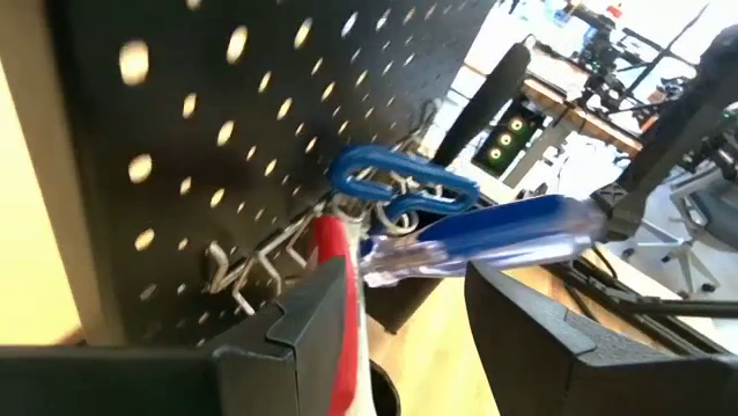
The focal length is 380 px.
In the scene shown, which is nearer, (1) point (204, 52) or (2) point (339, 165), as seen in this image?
(1) point (204, 52)

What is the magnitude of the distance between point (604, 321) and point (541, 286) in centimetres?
11.7

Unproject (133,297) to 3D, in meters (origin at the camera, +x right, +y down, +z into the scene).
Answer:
(-0.073, 0.028, 0.116)

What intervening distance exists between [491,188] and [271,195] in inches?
26.29

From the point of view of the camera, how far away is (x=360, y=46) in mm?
145

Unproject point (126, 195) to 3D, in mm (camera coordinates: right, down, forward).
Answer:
(-60, -3, 92)

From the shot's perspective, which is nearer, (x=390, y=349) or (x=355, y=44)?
(x=355, y=44)

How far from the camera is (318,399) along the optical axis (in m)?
0.07

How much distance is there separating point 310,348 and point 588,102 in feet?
7.15

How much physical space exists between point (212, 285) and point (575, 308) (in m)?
0.62

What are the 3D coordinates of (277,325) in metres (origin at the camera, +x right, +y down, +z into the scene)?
(-0.016, 0.021, 0.066)

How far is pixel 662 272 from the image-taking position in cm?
240.0

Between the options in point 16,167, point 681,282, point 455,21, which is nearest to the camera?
point 455,21

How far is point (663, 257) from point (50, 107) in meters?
3.16

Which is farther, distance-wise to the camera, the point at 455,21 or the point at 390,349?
the point at 390,349

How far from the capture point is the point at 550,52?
2441 mm

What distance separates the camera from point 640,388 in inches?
1.73

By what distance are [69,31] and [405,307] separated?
32.7 centimetres

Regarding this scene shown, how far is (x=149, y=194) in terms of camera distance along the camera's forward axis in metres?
0.10

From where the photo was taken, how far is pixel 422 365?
0.43 meters

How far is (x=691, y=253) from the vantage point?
2354mm

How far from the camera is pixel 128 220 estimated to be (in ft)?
0.32

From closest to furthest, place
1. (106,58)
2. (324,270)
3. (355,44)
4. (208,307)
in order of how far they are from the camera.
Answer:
(106,58)
(324,270)
(355,44)
(208,307)
